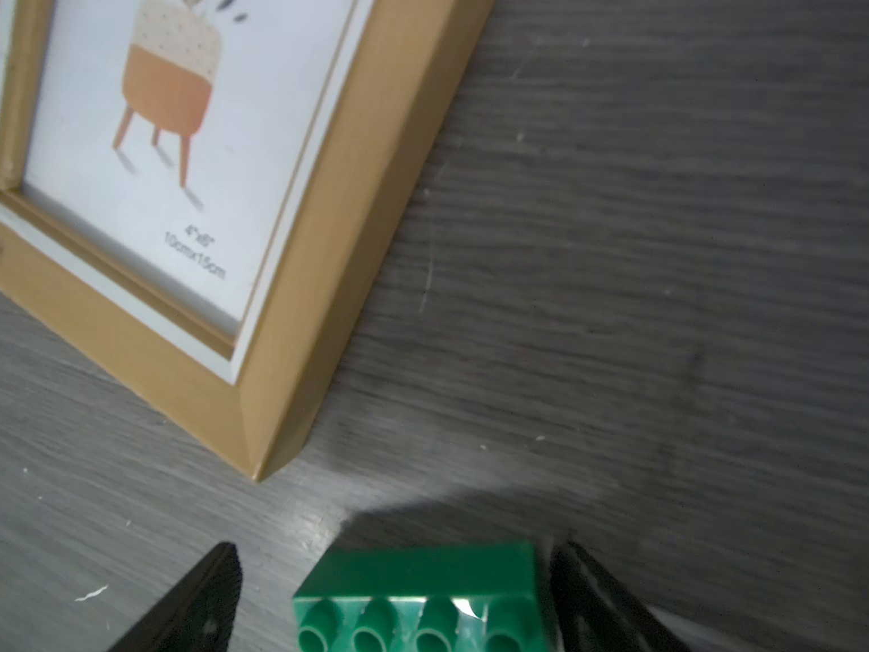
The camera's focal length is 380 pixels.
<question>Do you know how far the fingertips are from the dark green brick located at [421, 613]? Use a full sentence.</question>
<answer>Right now, the dark green brick located at [421, 613] is 1.1cm from the gripper tips.</answer>
